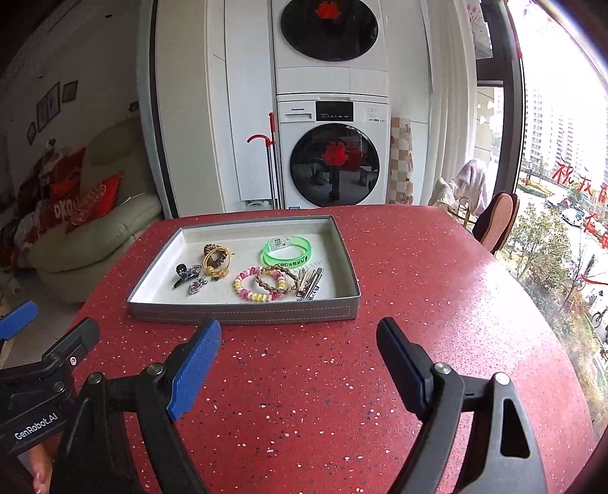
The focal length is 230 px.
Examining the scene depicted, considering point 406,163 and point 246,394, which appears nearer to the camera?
point 246,394

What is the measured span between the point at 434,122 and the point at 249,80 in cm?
99.3

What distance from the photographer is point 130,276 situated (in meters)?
0.354

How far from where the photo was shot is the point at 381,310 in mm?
268

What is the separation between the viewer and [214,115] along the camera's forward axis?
85.8 cm

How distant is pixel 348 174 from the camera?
1226 mm

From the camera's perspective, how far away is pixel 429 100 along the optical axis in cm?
105.4

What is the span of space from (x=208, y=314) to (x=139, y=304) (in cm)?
9.9

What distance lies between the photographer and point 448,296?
0.272m

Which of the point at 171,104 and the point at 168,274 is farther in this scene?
the point at 171,104

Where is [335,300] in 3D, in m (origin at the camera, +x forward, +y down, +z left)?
(0.240, 0.043, -0.040)

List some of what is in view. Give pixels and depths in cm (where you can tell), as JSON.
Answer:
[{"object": "red speckled table", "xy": [304, 399], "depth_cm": 18.4}, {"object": "brown scrunchie", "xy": [217, 260], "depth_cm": 34.3}, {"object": "grey tray", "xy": [242, 312], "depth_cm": 24.5}, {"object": "brown braided band", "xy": [275, 279]}, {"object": "small silver charm", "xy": [197, 286], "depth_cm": 31.0}, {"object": "green bracelet", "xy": [287, 252]}]

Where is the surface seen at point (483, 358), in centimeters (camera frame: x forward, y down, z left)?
(18.3, 11.3, -21.1)

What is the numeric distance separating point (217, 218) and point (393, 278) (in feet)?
1.339

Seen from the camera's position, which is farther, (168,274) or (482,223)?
(482,223)

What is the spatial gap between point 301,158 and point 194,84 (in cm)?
68.6

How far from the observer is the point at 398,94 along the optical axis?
105.8 cm

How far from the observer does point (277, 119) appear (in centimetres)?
106.2
